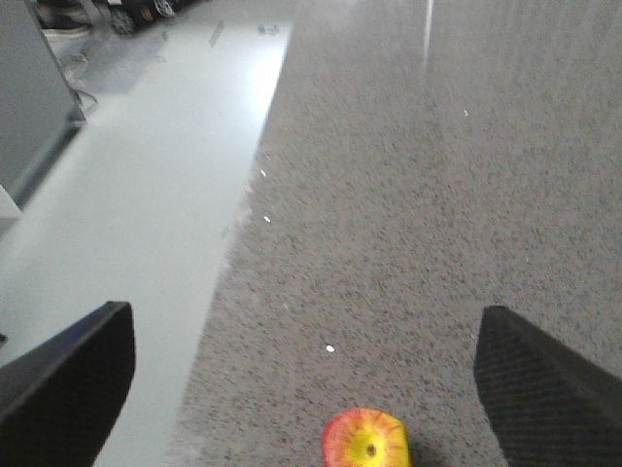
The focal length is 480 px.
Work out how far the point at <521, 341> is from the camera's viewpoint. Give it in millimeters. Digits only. 98
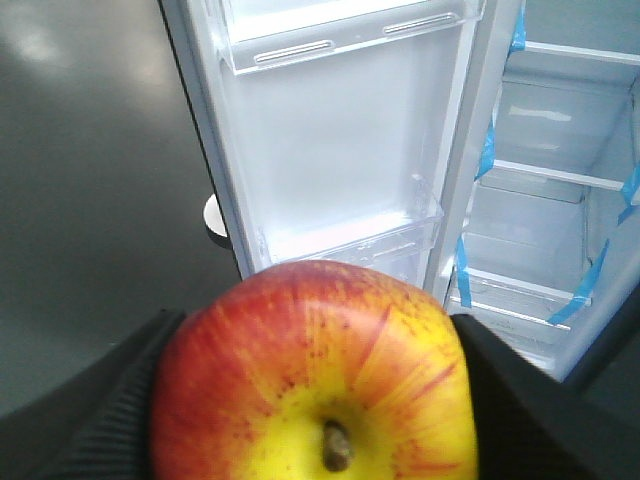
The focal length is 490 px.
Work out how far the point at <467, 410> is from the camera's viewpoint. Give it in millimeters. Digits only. 91
